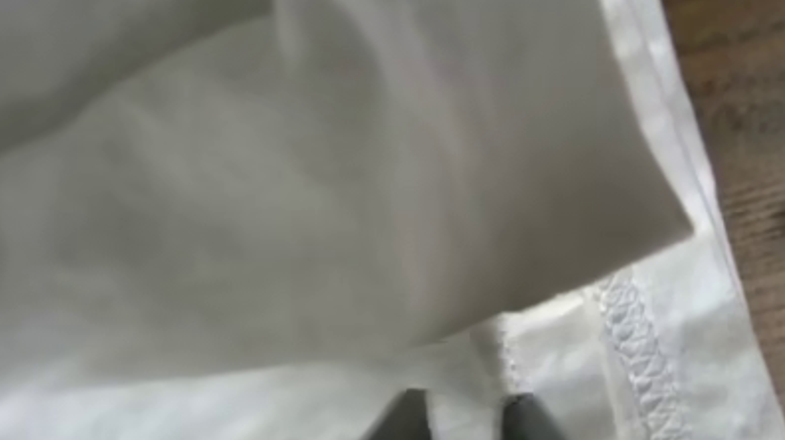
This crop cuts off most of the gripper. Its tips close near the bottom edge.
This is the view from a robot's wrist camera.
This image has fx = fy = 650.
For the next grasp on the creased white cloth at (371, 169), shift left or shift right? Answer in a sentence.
In the photo, the creased white cloth at (371, 169) is found to the left of the gripper.
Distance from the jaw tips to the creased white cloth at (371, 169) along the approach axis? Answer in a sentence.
The creased white cloth at (371, 169) lies ahead of the gripper tips, along the gripper axis, by 2.0 cm.
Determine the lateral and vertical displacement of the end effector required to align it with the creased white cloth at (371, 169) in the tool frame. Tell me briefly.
Shift 1.4 cm to the left and 3.2 cm up.
